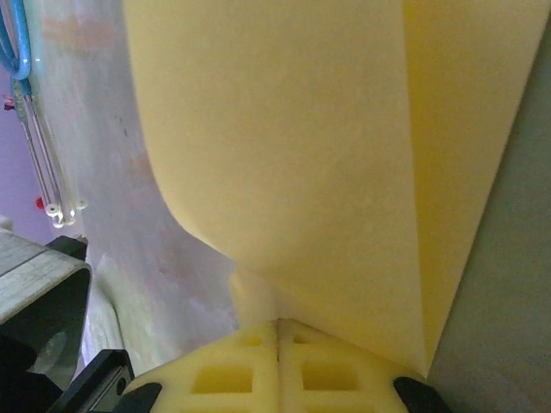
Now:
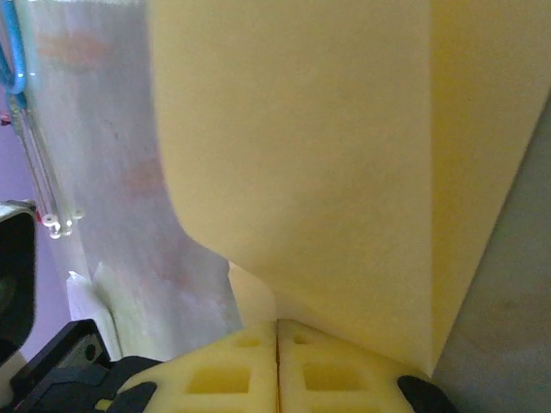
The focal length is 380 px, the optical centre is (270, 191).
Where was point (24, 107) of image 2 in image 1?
[29, 93]
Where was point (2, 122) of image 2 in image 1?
[5, 107]
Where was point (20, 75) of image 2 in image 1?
[25, 60]
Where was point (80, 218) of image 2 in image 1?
[83, 208]
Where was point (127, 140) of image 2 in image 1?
[136, 132]
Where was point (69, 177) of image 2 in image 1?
[73, 166]
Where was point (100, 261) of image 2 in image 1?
[104, 254]
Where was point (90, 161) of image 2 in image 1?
[96, 152]
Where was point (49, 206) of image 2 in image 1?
[52, 196]
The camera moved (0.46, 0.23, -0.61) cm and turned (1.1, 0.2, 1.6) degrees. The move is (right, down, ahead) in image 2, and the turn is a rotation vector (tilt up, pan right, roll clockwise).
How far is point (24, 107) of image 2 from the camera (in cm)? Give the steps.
In image 1: (29, 93)
Lens distortion: small
Without the rotation = (29, 93) rotated by (-1.1, -0.2, -1.6) degrees = (26, 107)
Parallax in x = 26 − 24 = 2 px, too small to triangulate
Estimated depth ≈ 38.9 cm
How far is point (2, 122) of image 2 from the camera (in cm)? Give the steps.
In image 1: (5, 107)
Lens distortion: small
Without the rotation = (5, 107) rotated by (-1.1, -0.2, -1.6) degrees = (2, 122)
Parallax in x = 2 − 2 = 0 px, too small to triangulate
Estimated depth ≈ 62.6 cm
